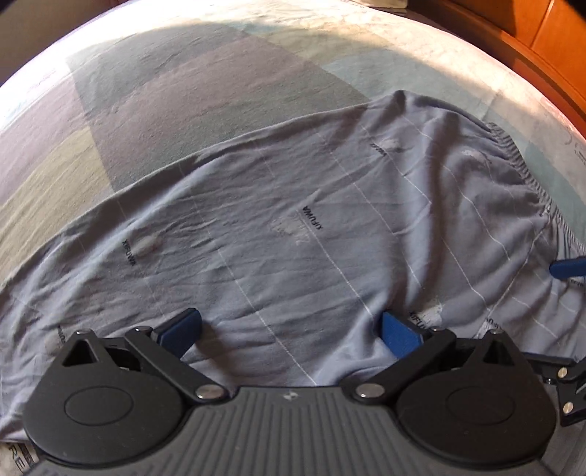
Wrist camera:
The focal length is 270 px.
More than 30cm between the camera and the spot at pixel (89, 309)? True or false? False.
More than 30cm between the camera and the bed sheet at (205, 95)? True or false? False.
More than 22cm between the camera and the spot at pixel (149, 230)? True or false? False.
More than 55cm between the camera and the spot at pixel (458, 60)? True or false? False.
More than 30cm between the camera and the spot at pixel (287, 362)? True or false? False.
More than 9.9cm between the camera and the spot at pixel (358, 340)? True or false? True.
